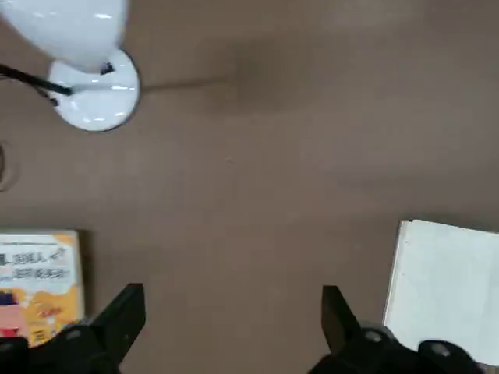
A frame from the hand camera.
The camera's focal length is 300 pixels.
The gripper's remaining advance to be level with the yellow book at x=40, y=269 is 29.2 centimeters.
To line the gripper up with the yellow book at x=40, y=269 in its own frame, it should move 32.2 centimeters to the left and 10.9 centimeters down.
